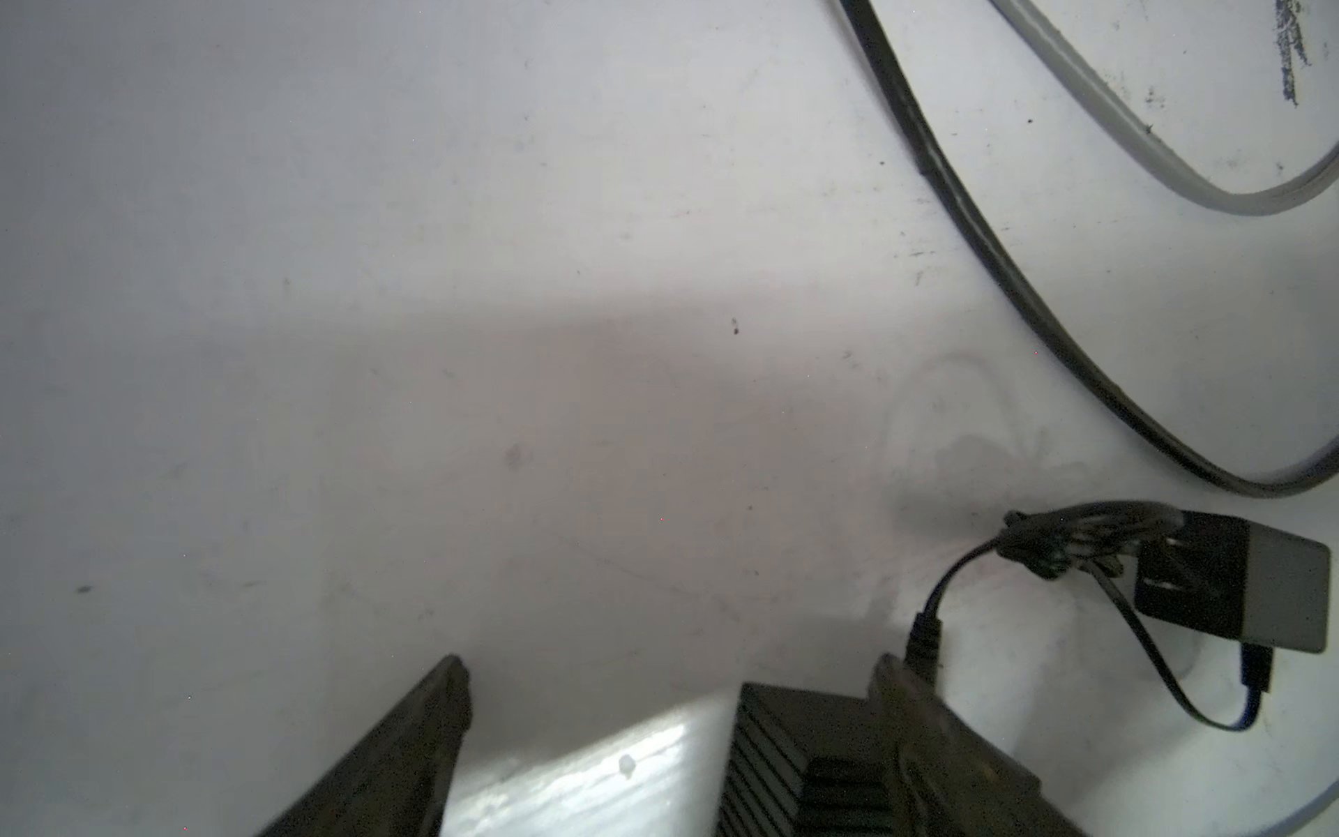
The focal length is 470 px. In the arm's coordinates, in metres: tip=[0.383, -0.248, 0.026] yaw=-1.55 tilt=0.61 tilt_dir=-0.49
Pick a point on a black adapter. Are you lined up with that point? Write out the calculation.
Black adapter: pixel (1220, 562)
Going straight down, the gripper lands at: (641, 648)
Offset right in the picture ≈ 0.174 m
Offset up in the picture ≈ 0.009 m
Picture right, in the arm's axes = (cos(yaw), sin(yaw)) = (cos(-1.55), sin(-1.55)) = (0.021, -1.000)
Picture up, in the arm's axes = (-sin(yaw), cos(yaw)) = (1.000, 0.021)
Move = offset right · picture right + offset up · picture up = 0.174 · (0.021, -1.000) + 0.009 · (1.000, 0.021) = (0.013, -0.174) m
Target = tip + move = (0.383, -0.248) + (0.013, -0.174) = (0.396, -0.422) m
Length of the move = √(0.013² + (-0.174)²) = 0.174 m
Lined up (within 0.02 m)? 0.174 ≥ 0.02, so no
